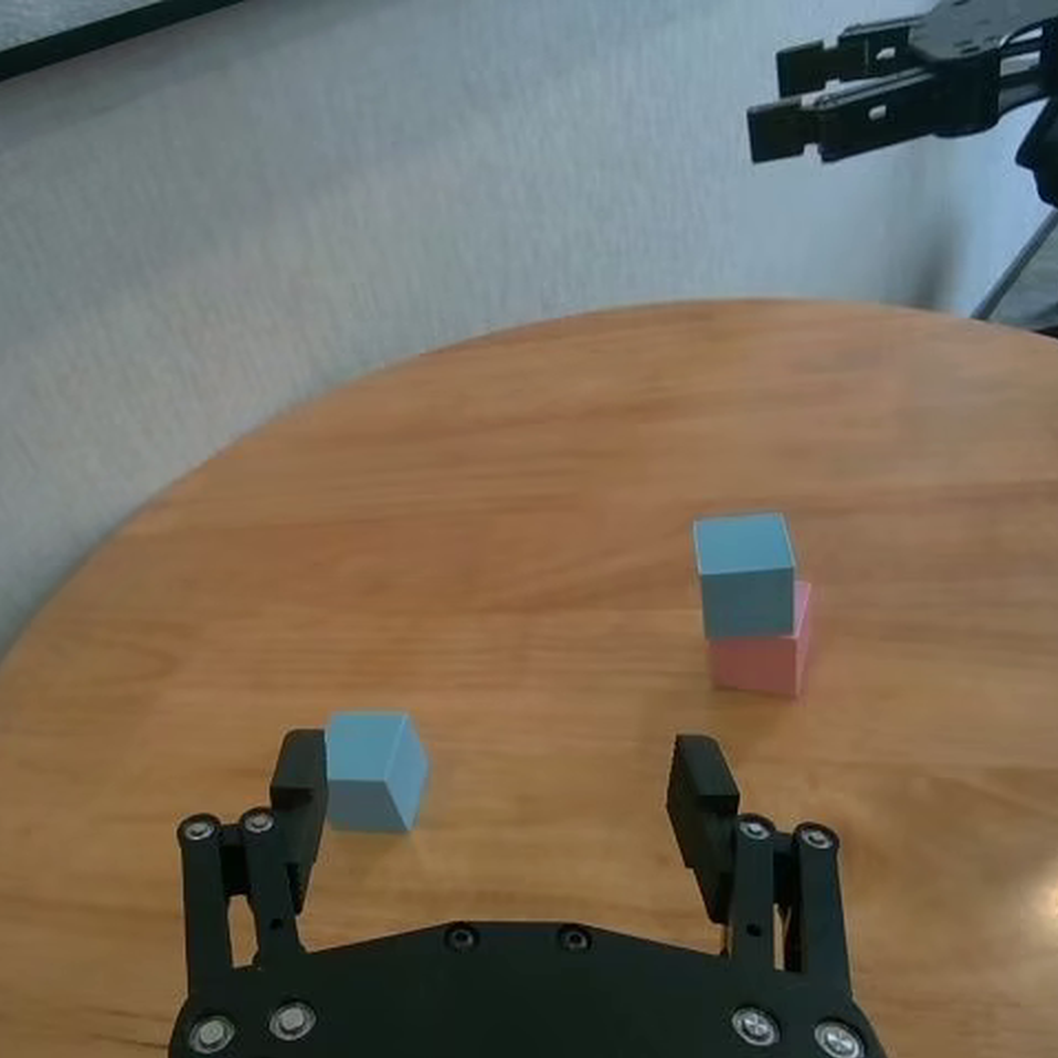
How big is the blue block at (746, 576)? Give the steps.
Actual span ~ 4.2 cm
Endpoints: (740, 515), (752, 635)
Span in the image = sqrt((752 - 740)**2 + (635 - 515)**2) = 121 px
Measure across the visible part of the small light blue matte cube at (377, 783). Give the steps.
Actual span ~ 4.1 cm
Endpoints: (377, 714), (377, 831)
Span in the image = 831 - 714 = 117 px
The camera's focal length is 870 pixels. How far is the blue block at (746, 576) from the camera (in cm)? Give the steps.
Depth = focal length * actual span / span in the image = 870 * 4.2 / 121 = 30.2 cm
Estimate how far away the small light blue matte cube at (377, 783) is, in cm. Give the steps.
Depth = focal length * actual span / span in the image = 870 * 4.1 / 117 = 30.5 cm
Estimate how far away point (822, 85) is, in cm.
34.6
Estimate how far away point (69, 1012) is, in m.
0.280
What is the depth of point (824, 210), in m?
1.183
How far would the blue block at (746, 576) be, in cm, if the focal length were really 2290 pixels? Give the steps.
Depth = focal length * actual span / span in the image = 2290 * 4.2 / 121 = 79.5 cm
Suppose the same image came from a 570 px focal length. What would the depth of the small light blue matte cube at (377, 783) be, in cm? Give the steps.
Depth = focal length * actual span / span in the image = 570 * 4.1 / 117 = 20.0 cm
